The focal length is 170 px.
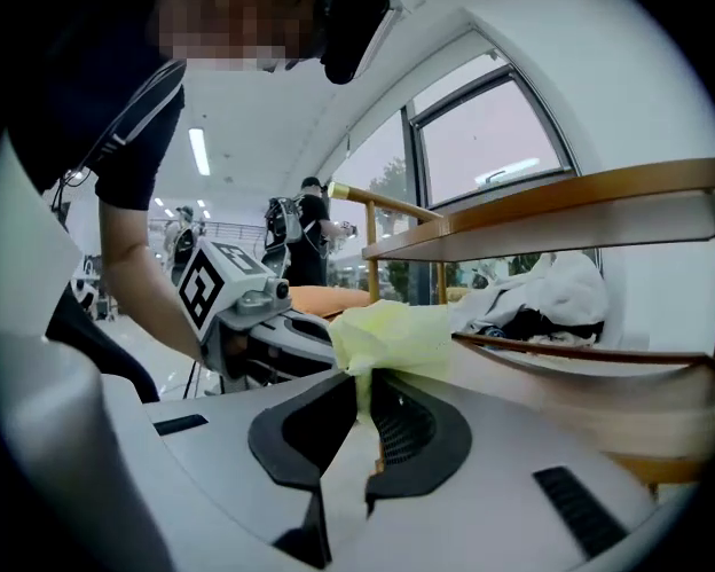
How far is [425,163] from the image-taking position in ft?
3.21

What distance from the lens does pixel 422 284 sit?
1.01 metres

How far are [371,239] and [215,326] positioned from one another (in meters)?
0.28

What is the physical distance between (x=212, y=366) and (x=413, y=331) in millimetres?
161

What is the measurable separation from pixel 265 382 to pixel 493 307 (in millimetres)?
680

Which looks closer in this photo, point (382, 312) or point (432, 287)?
point (382, 312)

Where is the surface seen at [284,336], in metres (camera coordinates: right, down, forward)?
(-0.058, 0.040, 0.130)

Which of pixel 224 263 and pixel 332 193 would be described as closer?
pixel 224 263

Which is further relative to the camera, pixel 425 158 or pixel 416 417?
pixel 425 158

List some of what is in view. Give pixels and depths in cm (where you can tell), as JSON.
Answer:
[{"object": "top board", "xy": [586, 212]}, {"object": "cloth", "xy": [391, 331], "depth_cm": 10.2}]

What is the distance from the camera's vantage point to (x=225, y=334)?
112 millimetres

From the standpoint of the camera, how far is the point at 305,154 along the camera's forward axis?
7.968 ft

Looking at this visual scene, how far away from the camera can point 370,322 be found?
10.5 cm

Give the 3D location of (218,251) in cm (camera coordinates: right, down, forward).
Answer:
(-11.5, -2.8, 12.1)

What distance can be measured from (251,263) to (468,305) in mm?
675

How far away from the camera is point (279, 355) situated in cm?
12.1

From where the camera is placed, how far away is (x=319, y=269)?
135.4 centimetres

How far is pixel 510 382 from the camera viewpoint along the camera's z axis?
8.33 inches
